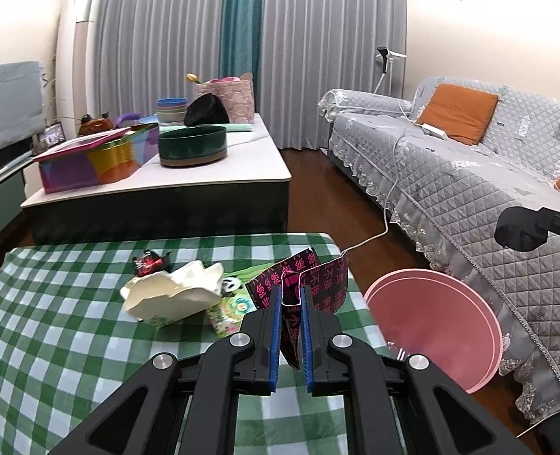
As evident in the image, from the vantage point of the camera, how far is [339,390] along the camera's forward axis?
0.060 m

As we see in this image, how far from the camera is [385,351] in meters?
0.223

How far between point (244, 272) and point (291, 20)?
2.218 metres

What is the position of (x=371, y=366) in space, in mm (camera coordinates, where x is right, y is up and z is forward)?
(26, -40, 60)

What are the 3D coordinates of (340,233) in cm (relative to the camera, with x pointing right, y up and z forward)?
(25.8, -2.4, 103.6)

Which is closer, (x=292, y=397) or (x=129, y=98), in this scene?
(x=292, y=397)

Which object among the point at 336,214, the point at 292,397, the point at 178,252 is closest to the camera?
the point at 292,397

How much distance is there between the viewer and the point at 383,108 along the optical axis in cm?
156.3

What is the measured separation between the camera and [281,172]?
40.5 centimetres

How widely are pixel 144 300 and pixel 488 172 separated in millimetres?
809

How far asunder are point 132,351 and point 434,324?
49.8 centimetres

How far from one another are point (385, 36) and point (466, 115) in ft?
4.449

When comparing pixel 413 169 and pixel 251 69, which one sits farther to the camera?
pixel 251 69

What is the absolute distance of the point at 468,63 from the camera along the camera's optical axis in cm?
103.1

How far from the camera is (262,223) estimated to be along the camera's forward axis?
0.415 m

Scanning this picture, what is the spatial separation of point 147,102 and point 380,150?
1.931 meters

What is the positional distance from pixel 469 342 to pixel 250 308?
0.381 m

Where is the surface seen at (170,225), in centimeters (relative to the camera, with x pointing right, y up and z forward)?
(-18.4, 0.4, 39.0)

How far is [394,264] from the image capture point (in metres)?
0.842

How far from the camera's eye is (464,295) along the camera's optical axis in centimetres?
34.2

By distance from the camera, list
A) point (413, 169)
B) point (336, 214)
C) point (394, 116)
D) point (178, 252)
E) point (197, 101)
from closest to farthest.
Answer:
1. point (178, 252)
2. point (197, 101)
3. point (413, 169)
4. point (336, 214)
5. point (394, 116)

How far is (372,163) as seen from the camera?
1088mm

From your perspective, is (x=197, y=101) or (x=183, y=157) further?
(x=197, y=101)
